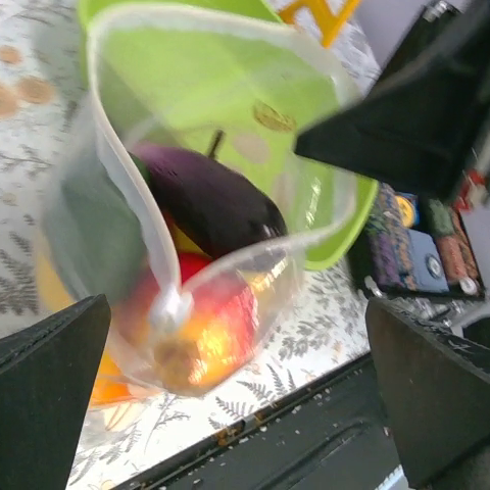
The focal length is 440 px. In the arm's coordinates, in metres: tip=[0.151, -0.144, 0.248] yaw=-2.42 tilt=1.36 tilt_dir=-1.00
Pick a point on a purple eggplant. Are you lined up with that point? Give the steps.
Purple eggplant: at (226, 214)
Going straight down, the gripper lands at: (174, 331)
Error right in the picture ≈ 0.024 m
Error up in the picture ≈ 0.062 m
Picture right, in the arm's axes = (cos(yaw), sin(yaw)) = (cos(-2.42), sin(-2.42)) = (-0.751, -0.661)
Picture up, in the arm's axes = (-sin(yaw), cos(yaw)) = (0.661, -0.751)
Move = error right * picture right + error up * picture up = 0.024 * (-0.751, -0.661) + 0.062 * (0.661, -0.751) = (0.023, -0.062) m
New position = tip + move = (0.151, -0.144) + (0.023, -0.062) = (0.174, -0.206) m
Length of the move = sqrt(0.023^2 + (-0.062)^2) = 0.066 m
Lined up (within 0.02 m)? 0.066 >= 0.02, so no
